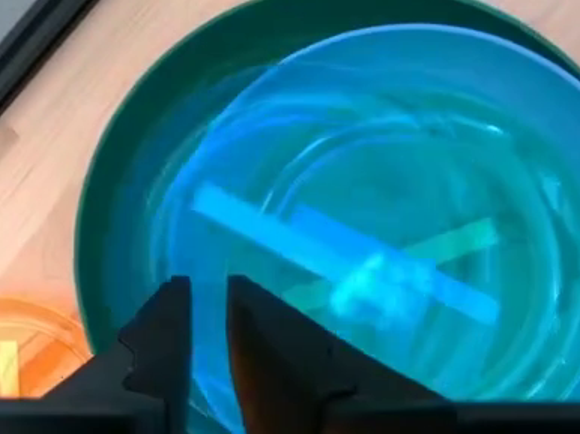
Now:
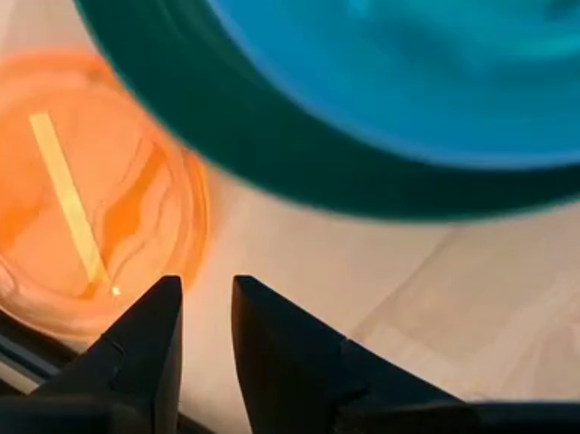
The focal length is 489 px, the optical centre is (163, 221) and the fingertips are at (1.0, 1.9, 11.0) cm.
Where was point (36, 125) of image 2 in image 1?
[2, 350]
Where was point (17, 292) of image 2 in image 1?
out of view
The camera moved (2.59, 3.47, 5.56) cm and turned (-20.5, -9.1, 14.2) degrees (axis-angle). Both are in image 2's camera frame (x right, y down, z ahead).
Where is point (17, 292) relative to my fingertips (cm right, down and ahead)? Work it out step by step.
In image 1: out of view, so can't triangulate
Estimated depth ≈ 27.3 cm
Right of the camera = (x - centre x) * depth / focal length = (17 - 163) * 27.3 / 489 = -8.2 cm
Down from the camera = (y - centre y) * depth / focal length = (292 - 221) * 27.3 / 489 = 4.0 cm
Offset = (right, down, depth) - fingertips = (-8.2, 4.0, 27.3) - (1.0, 1.9, 11.0) = (-9.2, 2.1, 16.3) cm
Is that point where the fingertips would close? no
